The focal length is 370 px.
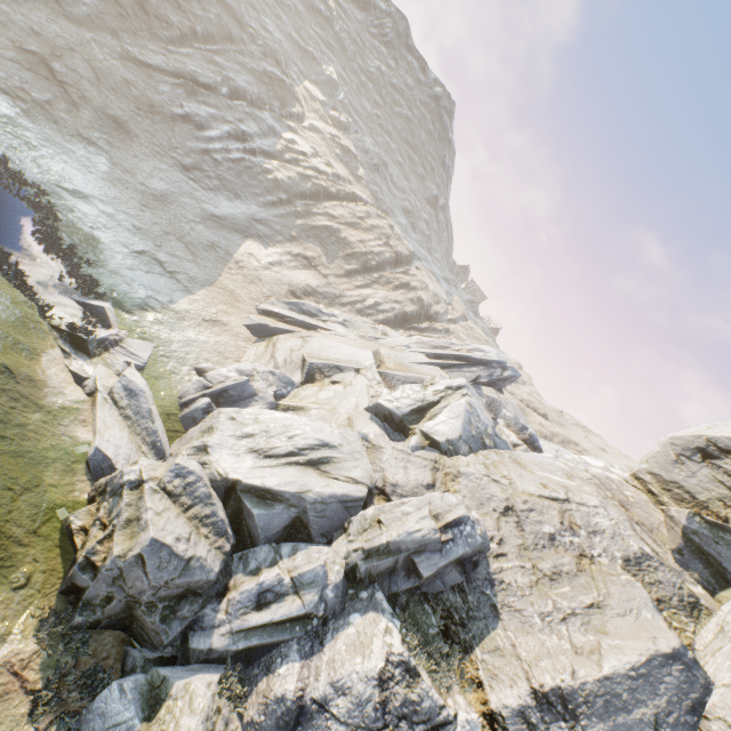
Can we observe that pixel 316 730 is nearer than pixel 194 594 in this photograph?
Yes

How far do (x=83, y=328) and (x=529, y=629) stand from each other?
16694 millimetres

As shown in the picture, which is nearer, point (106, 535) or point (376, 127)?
point (106, 535)

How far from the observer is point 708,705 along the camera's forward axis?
826cm

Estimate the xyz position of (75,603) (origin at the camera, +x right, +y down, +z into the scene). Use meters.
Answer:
(-6.02, 4.95, 7.60)

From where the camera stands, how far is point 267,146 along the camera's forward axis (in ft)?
112

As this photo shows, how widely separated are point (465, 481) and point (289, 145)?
37.9 metres

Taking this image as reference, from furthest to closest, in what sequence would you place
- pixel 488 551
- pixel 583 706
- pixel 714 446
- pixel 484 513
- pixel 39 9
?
pixel 39 9
pixel 714 446
pixel 484 513
pixel 488 551
pixel 583 706

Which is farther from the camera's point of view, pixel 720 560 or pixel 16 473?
pixel 720 560

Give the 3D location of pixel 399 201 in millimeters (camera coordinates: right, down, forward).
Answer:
(5816, -28294, 63094)

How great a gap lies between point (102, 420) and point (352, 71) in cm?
8384

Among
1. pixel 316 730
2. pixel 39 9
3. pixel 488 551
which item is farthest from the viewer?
pixel 39 9

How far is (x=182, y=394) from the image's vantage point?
15.0m

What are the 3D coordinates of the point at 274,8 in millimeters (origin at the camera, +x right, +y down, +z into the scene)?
(-12787, -50262, 51469)

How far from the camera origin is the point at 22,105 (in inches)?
709

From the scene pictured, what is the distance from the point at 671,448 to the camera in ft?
50.1

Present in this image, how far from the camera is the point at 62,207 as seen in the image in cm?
1691

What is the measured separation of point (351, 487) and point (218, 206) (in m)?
24.0

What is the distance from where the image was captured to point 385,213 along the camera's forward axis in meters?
52.1

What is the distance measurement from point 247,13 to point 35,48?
32847 mm

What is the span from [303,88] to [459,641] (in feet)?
195

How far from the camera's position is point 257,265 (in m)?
26.9

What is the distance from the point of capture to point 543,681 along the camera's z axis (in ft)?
27.2
